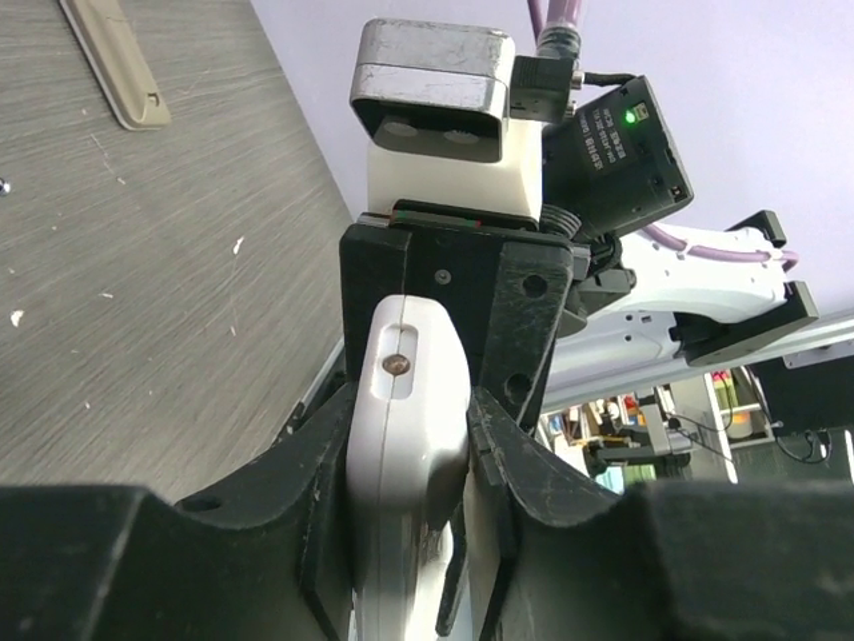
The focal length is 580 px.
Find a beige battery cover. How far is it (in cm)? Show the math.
Position in the image: (142, 106)
Edges: (93, 72), (139, 50)
Size in the image = √((139 - 93)² + (72 - 50)²) = 51 px
Real size ≈ 3.9 cm
Depth = focal length · real size / size in the image = 580 · 3.9 / 51 = 44.4 cm
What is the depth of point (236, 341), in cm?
49.1
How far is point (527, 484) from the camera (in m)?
0.080
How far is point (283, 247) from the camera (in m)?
0.609
